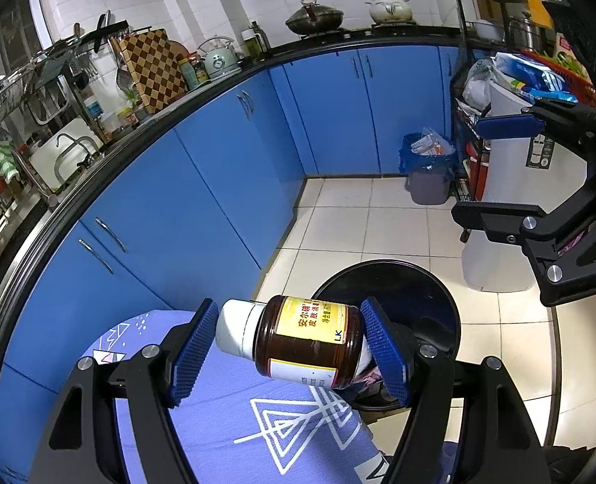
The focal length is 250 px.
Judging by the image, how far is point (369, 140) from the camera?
3.857 ft

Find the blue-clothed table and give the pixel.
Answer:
(226, 405)

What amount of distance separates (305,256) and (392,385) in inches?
41.30

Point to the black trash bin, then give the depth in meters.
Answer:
[421, 302], 0.369 meters

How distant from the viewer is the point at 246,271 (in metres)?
0.960

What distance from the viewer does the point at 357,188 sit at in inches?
52.85

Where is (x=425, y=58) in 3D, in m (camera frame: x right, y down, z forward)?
(0.570, -0.803, 0.738)

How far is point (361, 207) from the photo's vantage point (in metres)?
1.234

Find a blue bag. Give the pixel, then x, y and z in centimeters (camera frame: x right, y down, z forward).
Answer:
(427, 166), at (56.9, -32.8, 93.5)

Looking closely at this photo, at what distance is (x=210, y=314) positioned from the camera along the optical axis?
4.07 inches

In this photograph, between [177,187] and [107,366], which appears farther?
[177,187]

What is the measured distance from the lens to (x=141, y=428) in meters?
0.038

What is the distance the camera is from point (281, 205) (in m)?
1.190

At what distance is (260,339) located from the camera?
0.325ft

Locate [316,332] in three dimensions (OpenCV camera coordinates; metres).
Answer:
(0.008, 0.038, 0.098)

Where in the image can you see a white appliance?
[524, 194]

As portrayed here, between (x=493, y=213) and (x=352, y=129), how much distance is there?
1227 mm

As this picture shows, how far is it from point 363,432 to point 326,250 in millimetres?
955

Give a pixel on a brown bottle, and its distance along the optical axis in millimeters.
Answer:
(308,339), 97 millimeters

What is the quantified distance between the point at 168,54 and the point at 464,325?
1.750 m

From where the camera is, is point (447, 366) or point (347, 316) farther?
point (347, 316)
